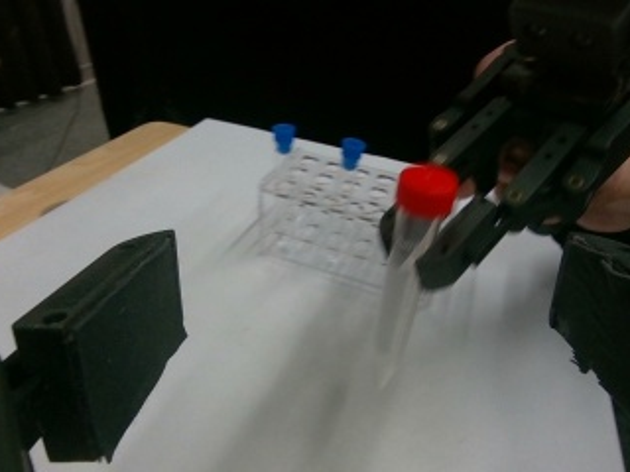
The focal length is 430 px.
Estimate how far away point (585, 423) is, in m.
0.27
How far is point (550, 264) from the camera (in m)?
0.41
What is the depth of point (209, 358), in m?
0.29
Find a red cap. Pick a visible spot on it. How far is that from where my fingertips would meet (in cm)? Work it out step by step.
Where the fingertips would meet: at (366, 261), depth ≈ 11.2 cm
Red cap: at (430, 181), depth ≈ 14.9 cm
Forward = object depth - fingertip depth = 14.9 - 11.2 = 3.7 cm
Right of the fingertips ≈ 2.6 cm
Down from the fingertips ≈ -2.6 cm
Total distance = √(forward² + right² + down²) = √(3.7² + 2.6² + (-2.6)²) = 5.2 cm
